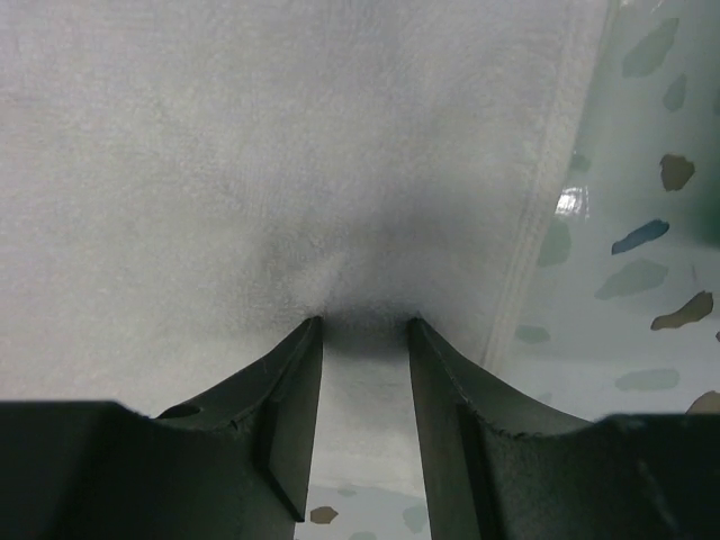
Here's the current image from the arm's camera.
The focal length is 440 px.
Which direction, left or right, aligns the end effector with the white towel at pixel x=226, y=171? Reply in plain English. To line up with the white towel, the gripper must shift left.
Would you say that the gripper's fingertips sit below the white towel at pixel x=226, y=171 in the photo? Yes.
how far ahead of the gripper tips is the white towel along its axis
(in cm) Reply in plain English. The remaining forward travel before the fingers are even with the white towel is 2.5 cm.
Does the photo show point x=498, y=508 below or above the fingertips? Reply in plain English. Point x=498, y=508 appears below the fingertips in the photo.
